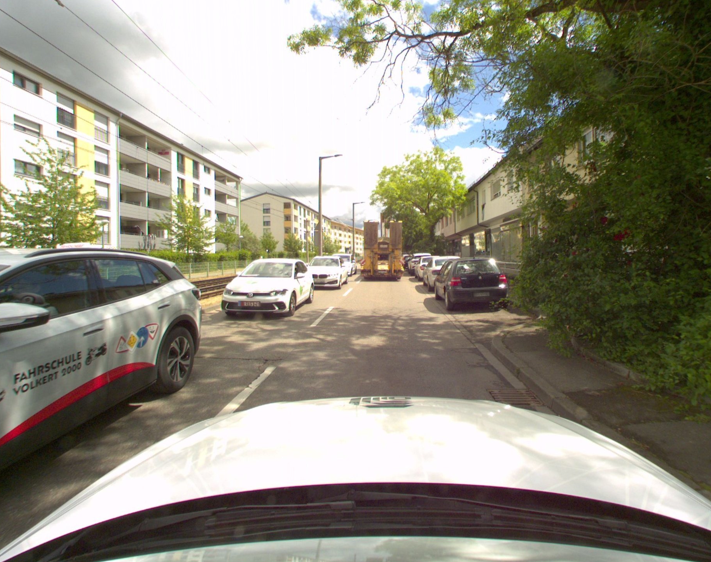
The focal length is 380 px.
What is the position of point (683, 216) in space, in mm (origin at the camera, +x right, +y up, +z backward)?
(4053, 782, -4398)

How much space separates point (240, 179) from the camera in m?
58.1

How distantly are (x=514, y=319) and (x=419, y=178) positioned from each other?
22615mm

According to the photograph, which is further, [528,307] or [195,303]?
[528,307]

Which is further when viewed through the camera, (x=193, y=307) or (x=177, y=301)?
(x=193, y=307)

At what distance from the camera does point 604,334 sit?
192 inches

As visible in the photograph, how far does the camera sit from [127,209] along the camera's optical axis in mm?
34095

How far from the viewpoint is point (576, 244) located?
5531 mm

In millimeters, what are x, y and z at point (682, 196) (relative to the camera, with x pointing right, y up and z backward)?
(4072, 1038, -4419)

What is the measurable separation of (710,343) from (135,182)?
40395 millimetres

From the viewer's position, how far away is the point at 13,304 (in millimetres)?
2494

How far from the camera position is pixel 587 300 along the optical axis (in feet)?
16.4

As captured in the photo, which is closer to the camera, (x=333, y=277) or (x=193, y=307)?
(x=193, y=307)

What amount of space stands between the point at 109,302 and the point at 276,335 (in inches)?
164

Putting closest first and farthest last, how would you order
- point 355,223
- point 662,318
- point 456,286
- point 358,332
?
point 662,318 < point 358,332 < point 456,286 < point 355,223

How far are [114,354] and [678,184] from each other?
20.4ft

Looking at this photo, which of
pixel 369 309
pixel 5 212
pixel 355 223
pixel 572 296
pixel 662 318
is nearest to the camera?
pixel 662 318

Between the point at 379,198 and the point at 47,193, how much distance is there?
24677mm

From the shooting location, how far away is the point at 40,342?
2.71 m

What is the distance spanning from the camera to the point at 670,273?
4.61 meters

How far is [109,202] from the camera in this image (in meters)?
31.9

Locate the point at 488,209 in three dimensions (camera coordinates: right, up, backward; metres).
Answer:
(9.62, 5.12, -26.42)

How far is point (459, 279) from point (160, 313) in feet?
25.3
